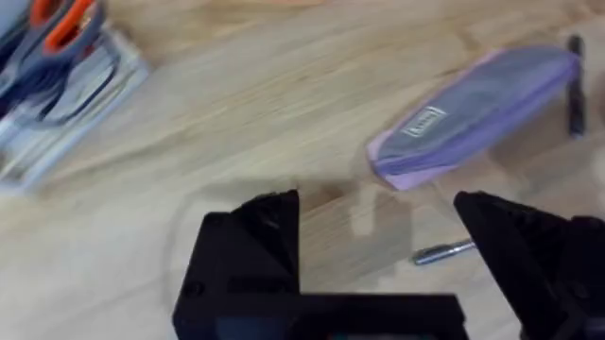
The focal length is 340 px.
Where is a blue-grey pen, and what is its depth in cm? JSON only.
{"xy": [427, 255], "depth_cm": 38.3}
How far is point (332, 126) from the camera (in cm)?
40.3
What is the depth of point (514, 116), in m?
0.32
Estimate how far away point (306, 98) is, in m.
0.41
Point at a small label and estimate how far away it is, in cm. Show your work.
Position in the image: (431, 114)
Edge pixels: (408, 134), (438, 109)
Apparent size = sqrt((438 - 408)^2 + (134 - 109)^2) = 39 px
Real size: about 4.2 cm
Distance from the camera = focal length * real size / apparent size = 340 * 4.2 / 39 = 36.6 cm
